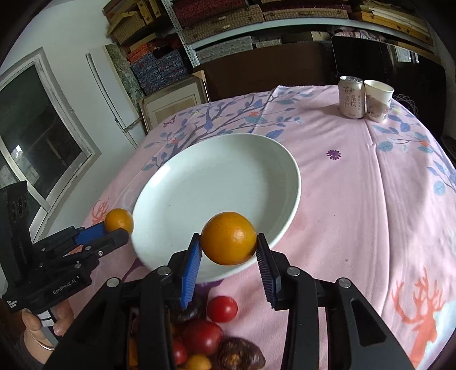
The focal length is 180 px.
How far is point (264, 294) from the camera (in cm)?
15.5
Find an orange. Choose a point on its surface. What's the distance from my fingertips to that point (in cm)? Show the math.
Where the fingertips would meet: pixel (231, 242), depth ≈ 12.9 cm
Orange: pixel (228, 235), depth ≈ 10.9 cm
Ahead = object depth - fingertip depth = 10.9 - 12.9 = -2.0 cm
Right of the fingertips ≈ -0.2 cm
Down from the fingertips ≈ -1.0 cm
Distance = √(ahead² + right² + down²) = √((-2.0)² + (-0.2)² + (-1.0)²) = 2.2 cm
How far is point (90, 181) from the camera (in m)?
0.97
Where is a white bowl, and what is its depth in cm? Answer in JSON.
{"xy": [247, 175], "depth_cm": 26.7}
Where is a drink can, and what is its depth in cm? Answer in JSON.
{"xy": [352, 94], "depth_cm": 25.4}
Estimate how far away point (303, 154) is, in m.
0.27
